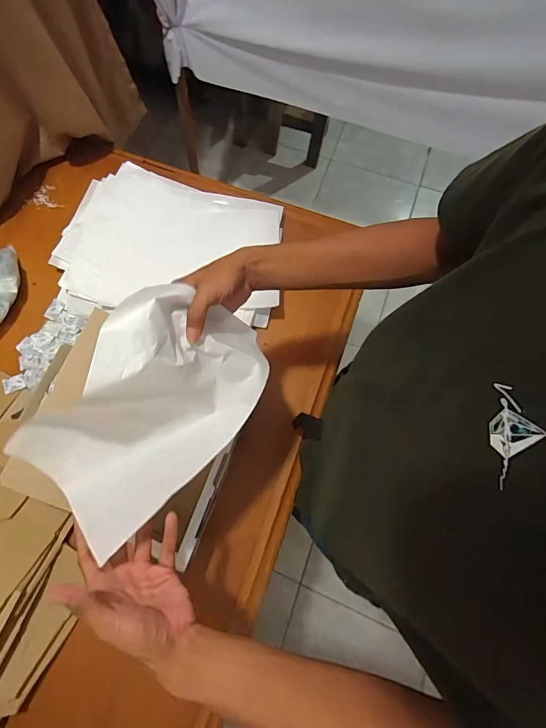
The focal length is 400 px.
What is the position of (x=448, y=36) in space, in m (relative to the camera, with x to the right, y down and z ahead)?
(0.329, -0.628, 0.709)

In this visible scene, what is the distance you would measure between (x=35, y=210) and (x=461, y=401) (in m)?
0.890

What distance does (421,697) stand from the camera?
0.402 metres

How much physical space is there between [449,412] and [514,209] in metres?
0.146

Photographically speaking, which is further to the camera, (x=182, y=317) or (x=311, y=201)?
(x=311, y=201)

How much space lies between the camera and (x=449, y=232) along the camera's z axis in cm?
42.4

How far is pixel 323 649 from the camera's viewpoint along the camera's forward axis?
1.414 meters

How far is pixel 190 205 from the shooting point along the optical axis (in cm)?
76.2

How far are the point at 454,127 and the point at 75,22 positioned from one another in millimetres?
850

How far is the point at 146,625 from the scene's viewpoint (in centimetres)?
37.5

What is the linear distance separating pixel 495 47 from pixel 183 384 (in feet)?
2.879

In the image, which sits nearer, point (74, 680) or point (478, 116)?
point (74, 680)

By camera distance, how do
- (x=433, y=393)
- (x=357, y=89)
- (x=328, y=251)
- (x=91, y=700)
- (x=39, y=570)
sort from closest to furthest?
1. (x=433, y=393)
2. (x=328, y=251)
3. (x=39, y=570)
4. (x=91, y=700)
5. (x=357, y=89)

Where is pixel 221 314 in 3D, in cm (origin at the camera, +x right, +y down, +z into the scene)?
(-6.7, -6.7, 47.5)

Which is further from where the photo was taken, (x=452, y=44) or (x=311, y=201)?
(x=311, y=201)

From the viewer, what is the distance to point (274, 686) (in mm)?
384

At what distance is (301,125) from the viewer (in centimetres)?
159.2

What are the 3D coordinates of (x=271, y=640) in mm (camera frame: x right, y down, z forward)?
(-26, 824, 1391)

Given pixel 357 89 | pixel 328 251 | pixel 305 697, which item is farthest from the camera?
pixel 357 89

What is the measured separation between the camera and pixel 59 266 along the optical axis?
71.6 centimetres

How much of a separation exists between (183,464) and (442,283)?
0.324m

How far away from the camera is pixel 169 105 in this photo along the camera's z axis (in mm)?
1500

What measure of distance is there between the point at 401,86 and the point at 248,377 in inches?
30.54
